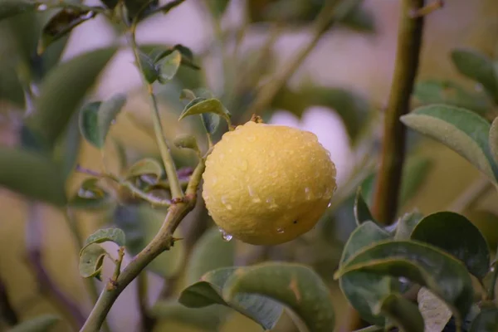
Q1. Which is the far one, the yellow citrus fruit at pixel column 267, row 183 or the green leaf at pixel column 417, row 270?
A1. The yellow citrus fruit.

Q2. For the yellow citrus fruit at pixel column 267, row 183, is its width over 26 mm? Yes or no?
A2. Yes.

